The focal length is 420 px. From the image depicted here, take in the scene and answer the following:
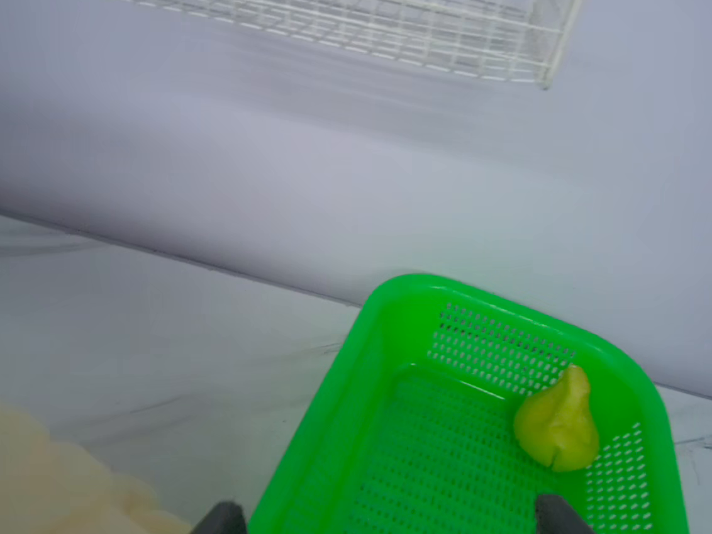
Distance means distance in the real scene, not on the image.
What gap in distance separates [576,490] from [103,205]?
1.944 feet

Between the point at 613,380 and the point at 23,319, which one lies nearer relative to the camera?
the point at 613,380

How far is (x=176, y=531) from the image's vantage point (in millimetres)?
285

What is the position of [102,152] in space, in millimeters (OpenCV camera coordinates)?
(-278, -118, 493)

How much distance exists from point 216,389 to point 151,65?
0.294m

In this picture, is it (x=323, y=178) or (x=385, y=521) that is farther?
(x=323, y=178)

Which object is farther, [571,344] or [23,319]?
[23,319]

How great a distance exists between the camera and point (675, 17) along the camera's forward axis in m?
0.290

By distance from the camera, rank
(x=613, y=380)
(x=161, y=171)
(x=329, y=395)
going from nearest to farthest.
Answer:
(x=329, y=395)
(x=613, y=380)
(x=161, y=171)

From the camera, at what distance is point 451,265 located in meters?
0.469

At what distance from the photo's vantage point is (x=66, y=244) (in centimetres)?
53.2

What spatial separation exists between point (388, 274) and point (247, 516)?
0.268 meters

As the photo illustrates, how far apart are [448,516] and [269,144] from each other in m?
0.362

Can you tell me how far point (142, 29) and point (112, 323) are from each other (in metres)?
0.269

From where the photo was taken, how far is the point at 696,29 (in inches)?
11.45

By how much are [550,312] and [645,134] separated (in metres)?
0.205

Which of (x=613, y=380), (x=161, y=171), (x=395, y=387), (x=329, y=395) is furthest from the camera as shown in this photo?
(x=161, y=171)

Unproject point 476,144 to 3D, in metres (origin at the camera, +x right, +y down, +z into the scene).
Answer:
(0.111, -0.105, 0.382)

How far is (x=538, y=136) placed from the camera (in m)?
0.364

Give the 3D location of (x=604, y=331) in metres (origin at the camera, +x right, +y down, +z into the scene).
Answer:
(0.290, 0.070, 0.472)

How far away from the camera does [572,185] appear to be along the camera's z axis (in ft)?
1.252

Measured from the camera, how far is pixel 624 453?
0.338 metres

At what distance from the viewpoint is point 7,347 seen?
1.399ft
